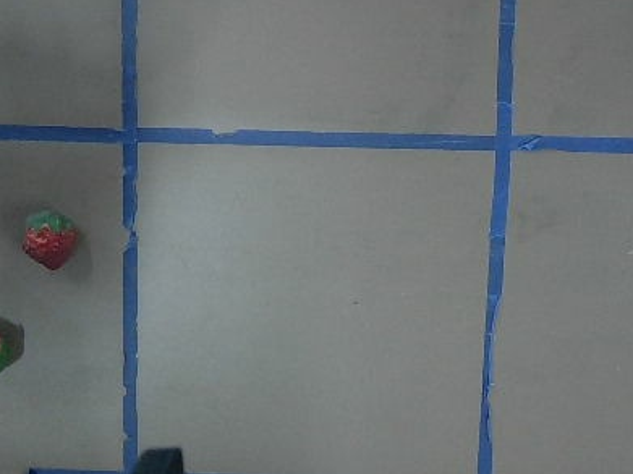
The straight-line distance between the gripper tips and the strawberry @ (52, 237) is 14.5 inches.
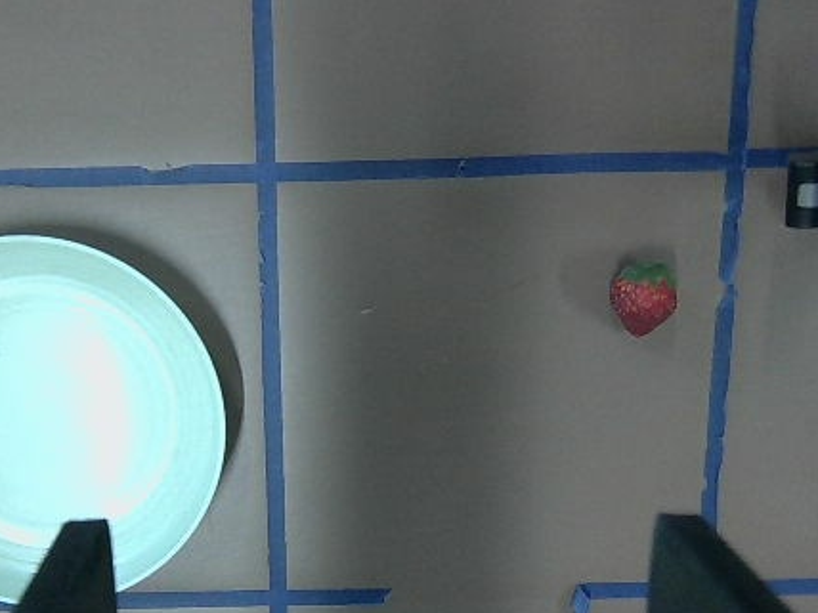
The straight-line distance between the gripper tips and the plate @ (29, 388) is 14.0 inches.
